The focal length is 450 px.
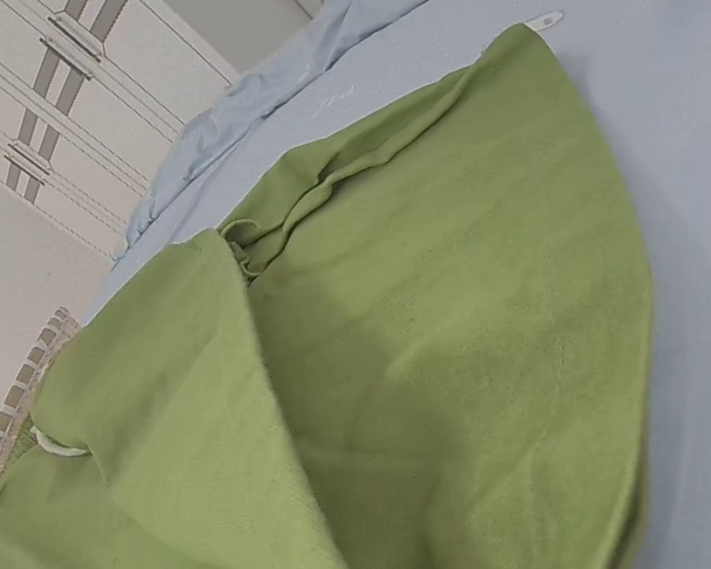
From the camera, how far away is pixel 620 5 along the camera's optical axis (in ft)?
0.65

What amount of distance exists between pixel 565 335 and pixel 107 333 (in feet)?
0.71

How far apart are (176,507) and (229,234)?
175 millimetres

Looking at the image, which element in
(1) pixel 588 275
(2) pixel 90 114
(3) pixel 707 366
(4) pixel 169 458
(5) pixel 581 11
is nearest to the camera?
(3) pixel 707 366

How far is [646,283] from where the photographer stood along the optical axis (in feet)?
0.26

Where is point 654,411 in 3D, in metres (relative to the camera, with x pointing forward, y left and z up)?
(0.068, -0.054, -0.021)

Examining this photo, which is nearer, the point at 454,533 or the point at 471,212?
the point at 454,533

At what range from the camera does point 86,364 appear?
0.718ft

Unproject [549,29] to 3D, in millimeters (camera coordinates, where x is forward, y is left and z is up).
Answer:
(229, -98, 147)

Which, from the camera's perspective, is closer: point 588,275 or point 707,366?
point 707,366

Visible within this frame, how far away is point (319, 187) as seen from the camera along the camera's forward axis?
9.53 inches

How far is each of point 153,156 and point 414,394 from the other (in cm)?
193.0

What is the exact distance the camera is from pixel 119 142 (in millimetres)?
1752

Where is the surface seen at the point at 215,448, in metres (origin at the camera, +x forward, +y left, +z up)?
(0.121, 0.041, -0.043)

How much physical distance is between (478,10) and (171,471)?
1.288 ft

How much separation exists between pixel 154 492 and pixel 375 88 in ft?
1.11

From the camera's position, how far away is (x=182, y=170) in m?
0.99

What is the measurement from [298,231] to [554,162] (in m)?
0.14

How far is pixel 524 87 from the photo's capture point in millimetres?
166

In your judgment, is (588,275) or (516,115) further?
(516,115)

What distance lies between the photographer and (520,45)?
17.9 centimetres

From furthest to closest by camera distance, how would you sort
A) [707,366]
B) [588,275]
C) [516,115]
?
[516,115] → [588,275] → [707,366]

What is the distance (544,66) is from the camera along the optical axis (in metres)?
0.16
